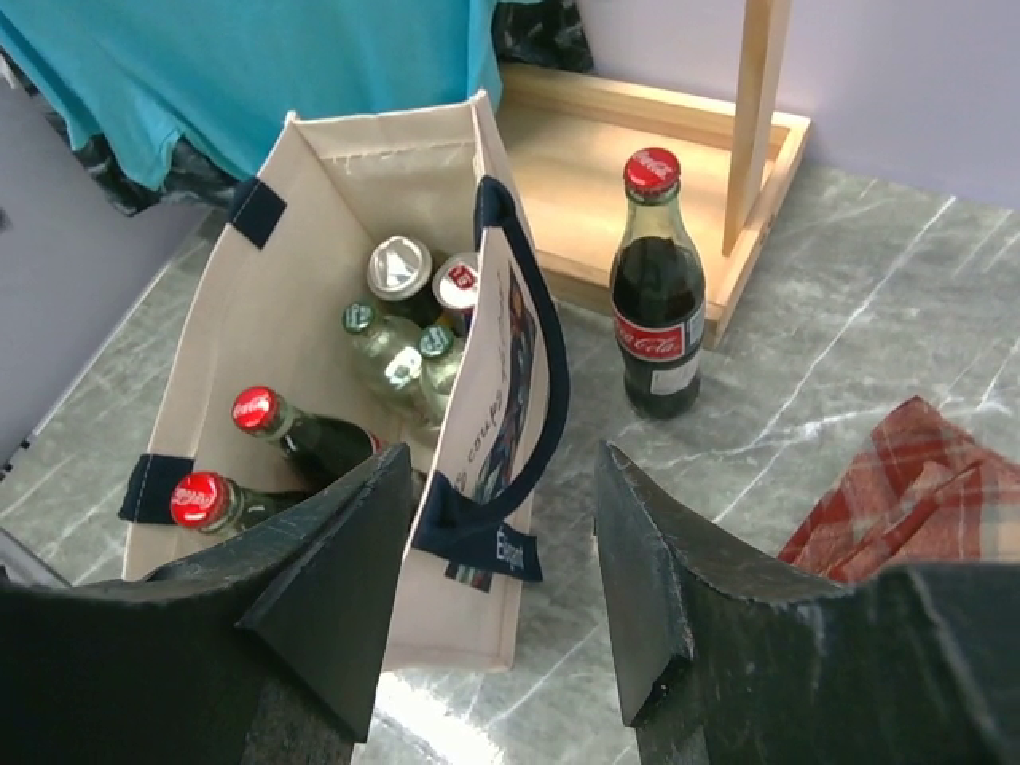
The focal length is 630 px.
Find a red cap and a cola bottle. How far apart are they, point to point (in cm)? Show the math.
Red cap: pixel (200, 494), depth ≈ 28.9 cm
Cola bottle: pixel (657, 282), depth ≈ 37.8 cm
Gap across the image ≈ 25.6 cm
Depth gap = 37.8 − 28.9 = 8.9 cm
Total distance = √(gap across the image² + depth gap²) = √(25.6² + 8.9²) = 27.1 cm
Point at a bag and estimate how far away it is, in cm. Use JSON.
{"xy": [345, 184], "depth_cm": 46.4}
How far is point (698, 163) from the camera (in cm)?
65.0
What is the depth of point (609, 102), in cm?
67.3
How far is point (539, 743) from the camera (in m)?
0.47
